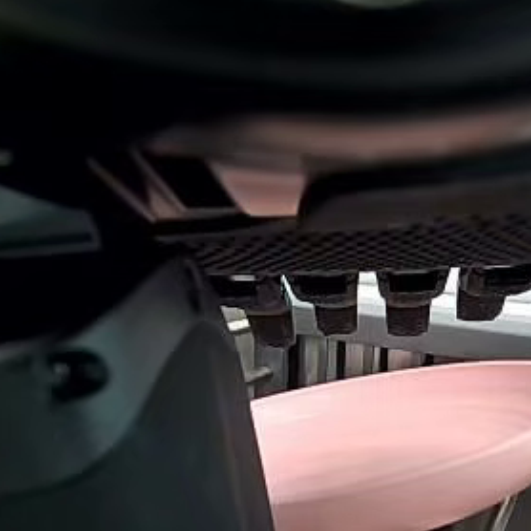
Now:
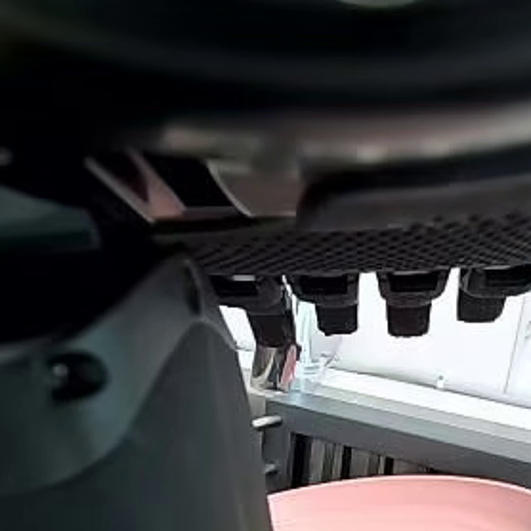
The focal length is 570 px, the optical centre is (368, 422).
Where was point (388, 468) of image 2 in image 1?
[383, 358]
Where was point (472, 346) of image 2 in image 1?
hidden
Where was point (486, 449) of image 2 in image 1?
[478, 331]
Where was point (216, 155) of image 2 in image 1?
on the gripper
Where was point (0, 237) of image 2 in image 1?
on the gripper
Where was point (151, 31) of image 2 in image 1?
on the gripper
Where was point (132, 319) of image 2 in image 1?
on the gripper
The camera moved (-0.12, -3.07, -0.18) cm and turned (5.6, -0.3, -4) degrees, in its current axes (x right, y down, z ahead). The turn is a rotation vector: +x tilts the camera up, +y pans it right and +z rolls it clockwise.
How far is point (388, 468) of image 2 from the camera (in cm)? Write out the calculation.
In image 1: (383, 358)
Lens distortion: small
Without the rotation = (383, 358) rotated by (-5.6, 0.3, 4) degrees = (388, 415)
Shift in y = 415 − 468 = -53 px
Pixels from centre = 415 − 422 = -7 px
Depth = (focal length × move down − pixels from centre × move ahead) ÷ shift = (570 × (-3.07) − (-7) × (-0.18)) ÷ (-53) = (-1749.9 − 1.26) ÷ (-53) = -1751.16 ÷ (-53) = 33.0 cm
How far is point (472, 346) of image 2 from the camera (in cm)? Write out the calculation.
In image 1: hidden, so can't triangulate
Depth ≈ 47.0 cm
